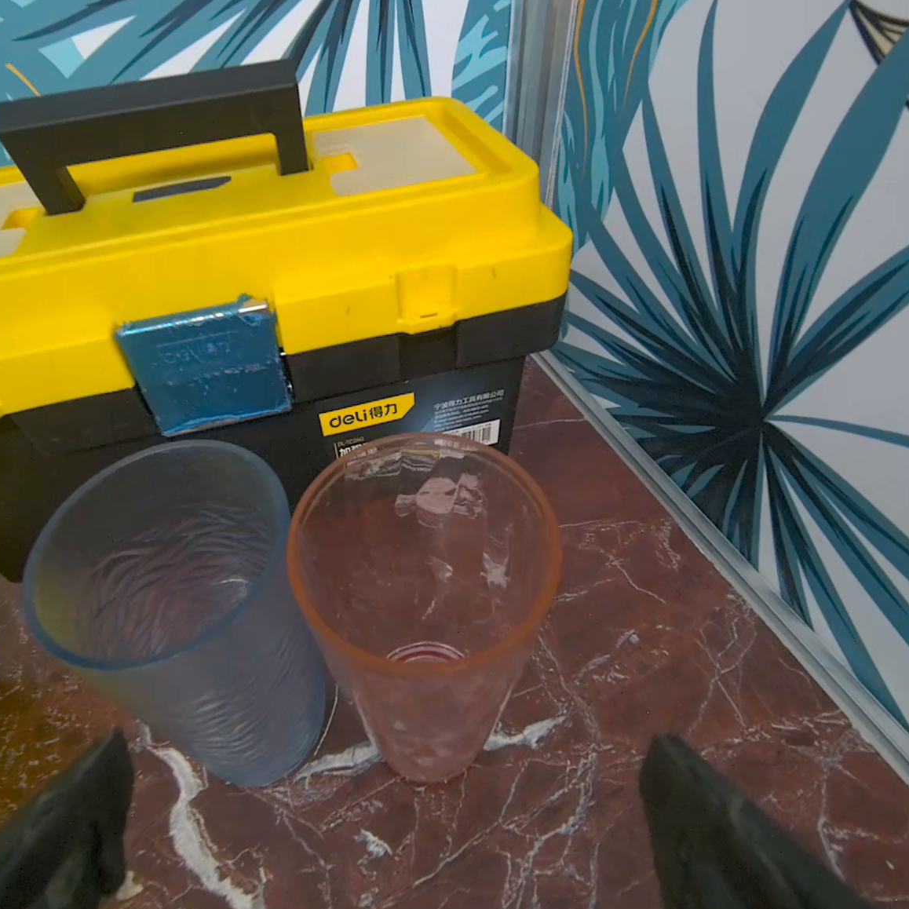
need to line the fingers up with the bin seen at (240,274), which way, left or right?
left

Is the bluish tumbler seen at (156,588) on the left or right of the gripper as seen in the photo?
left

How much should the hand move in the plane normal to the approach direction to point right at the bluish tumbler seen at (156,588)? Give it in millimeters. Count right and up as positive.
(-93, -60)

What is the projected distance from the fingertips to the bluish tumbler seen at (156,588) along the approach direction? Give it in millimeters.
118

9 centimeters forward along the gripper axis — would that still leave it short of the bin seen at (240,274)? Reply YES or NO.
YES

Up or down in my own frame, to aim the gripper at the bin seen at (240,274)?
up

